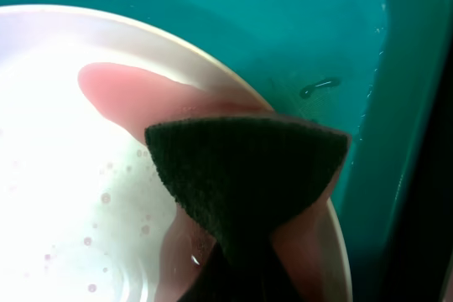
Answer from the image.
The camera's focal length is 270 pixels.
Seen from the wrist camera, the plate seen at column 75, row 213 is offset from the fingertips by 6 cm to the left.
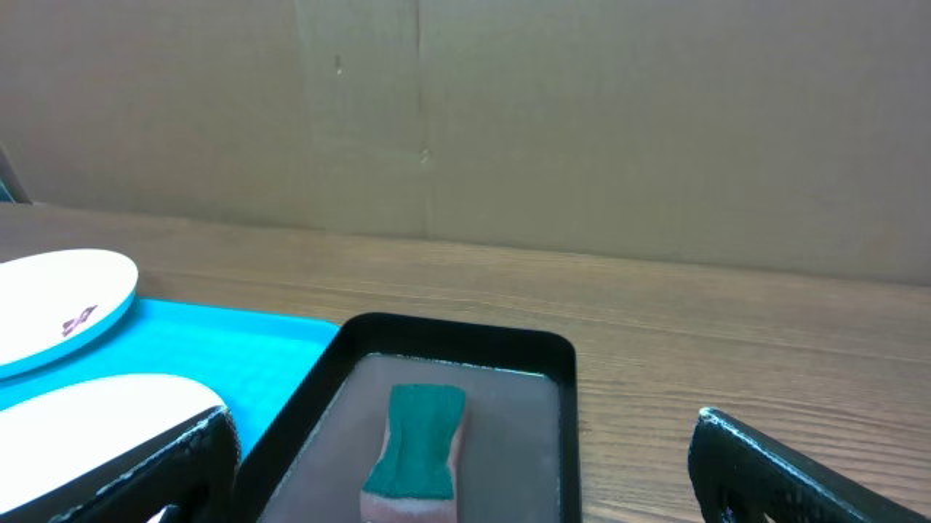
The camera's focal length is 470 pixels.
Seen from the wrist camera, the light blue plate seen at column 248, row 353 is offset from the fingertips by 19 cm to the left.
